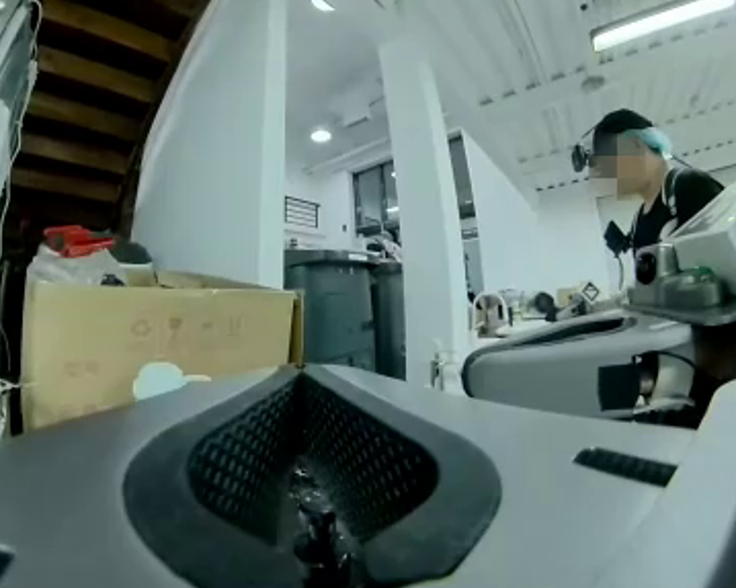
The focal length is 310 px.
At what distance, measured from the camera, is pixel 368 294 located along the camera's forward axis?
150.1cm

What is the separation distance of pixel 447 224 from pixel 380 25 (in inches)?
48.75

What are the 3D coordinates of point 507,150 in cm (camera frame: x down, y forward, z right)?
(-168.0, 353.5, 180.7)

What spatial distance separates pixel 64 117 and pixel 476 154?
6435mm

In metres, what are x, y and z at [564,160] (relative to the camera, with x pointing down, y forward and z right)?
(-1.718, 3.946, 2.896)

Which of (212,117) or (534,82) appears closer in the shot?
(212,117)

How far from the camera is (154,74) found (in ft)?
3.875

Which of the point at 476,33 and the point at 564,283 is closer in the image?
the point at 476,33

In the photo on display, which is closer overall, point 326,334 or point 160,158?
point 326,334

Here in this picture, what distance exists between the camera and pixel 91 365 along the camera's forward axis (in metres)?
0.364

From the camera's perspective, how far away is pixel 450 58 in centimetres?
205.0

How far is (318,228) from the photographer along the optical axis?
7.018 m

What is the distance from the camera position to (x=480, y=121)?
2740 mm

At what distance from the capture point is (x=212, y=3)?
1.139 metres

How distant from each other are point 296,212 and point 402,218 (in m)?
5.581

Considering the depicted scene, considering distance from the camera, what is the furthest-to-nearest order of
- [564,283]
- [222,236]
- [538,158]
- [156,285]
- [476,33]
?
[564,283] > [538,158] > [476,33] > [222,236] > [156,285]

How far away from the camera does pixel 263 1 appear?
2.935 ft

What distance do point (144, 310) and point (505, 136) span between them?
4.032 meters

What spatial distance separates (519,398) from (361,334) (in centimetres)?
130.1

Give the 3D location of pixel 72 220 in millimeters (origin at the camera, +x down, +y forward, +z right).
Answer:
(-426, 1548, -2107)

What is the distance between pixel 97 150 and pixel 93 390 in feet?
6.256

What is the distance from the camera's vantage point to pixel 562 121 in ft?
10.197

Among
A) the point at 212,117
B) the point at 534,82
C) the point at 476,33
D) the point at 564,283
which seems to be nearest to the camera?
the point at 212,117
